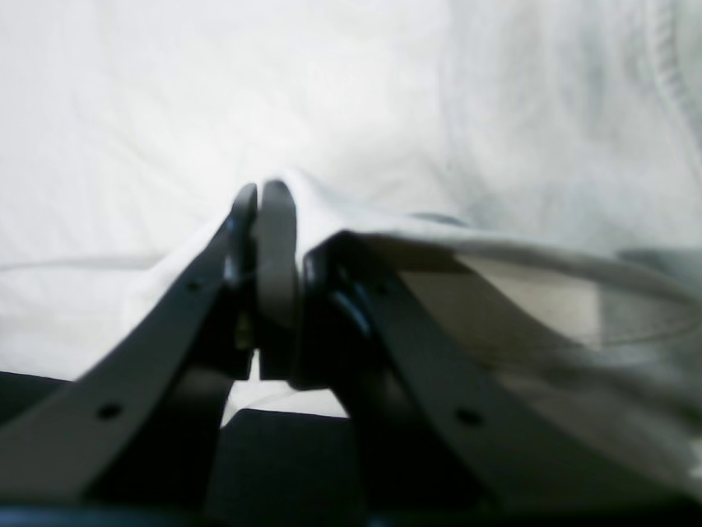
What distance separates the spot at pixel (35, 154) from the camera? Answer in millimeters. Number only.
281
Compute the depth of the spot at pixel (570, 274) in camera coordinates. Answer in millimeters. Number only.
155
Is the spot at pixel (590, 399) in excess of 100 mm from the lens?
yes
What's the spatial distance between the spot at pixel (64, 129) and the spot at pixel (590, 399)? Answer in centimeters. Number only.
31.2
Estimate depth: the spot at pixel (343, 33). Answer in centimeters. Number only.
19.2
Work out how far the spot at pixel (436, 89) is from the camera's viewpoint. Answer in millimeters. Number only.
182
